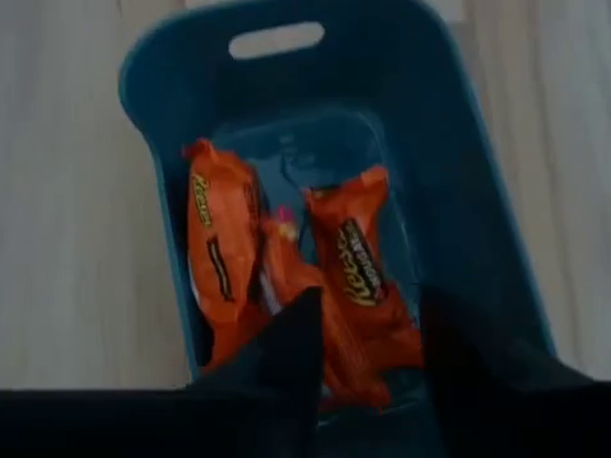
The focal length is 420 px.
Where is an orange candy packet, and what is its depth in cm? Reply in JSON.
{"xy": [223, 185], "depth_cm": 13.2}
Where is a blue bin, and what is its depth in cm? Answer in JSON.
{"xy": [353, 102], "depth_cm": 18.1}
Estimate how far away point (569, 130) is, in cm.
19.0
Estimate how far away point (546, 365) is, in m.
0.06
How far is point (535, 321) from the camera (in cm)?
11.4
